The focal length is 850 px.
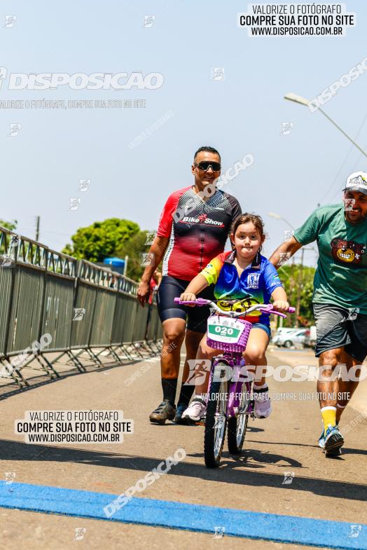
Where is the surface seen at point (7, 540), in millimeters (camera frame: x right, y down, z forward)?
(-690, 1040, 3338)

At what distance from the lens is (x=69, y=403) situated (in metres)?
8.69

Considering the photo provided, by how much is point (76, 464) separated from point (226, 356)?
1270mm

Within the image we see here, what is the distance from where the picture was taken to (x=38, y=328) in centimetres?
1165

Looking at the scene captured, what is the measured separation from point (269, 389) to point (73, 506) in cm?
973

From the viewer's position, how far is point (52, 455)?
546 cm

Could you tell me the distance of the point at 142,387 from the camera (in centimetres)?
1153

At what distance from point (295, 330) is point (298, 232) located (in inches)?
2711

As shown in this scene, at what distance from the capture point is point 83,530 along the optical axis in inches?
141

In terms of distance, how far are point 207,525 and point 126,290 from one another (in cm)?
1655

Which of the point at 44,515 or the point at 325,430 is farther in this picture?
the point at 325,430

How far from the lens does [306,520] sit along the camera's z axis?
414cm

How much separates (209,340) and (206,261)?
1.86 metres

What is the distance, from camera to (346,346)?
23.0 ft

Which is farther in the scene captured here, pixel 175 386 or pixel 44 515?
pixel 175 386

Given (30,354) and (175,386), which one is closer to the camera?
(175,386)

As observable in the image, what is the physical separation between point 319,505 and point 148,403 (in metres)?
5.01

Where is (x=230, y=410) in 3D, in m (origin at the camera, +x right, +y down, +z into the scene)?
(0.32, 0.92, 5.76)

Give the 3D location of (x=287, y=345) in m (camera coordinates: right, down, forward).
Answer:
(8.75, 5.95, 71.84)

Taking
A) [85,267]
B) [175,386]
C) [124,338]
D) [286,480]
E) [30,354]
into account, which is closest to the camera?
[286,480]

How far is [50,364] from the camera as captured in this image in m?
12.3

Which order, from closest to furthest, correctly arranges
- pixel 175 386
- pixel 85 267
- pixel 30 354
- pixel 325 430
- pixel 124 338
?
pixel 325 430 < pixel 175 386 < pixel 30 354 < pixel 85 267 < pixel 124 338

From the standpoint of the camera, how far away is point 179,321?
7.40m
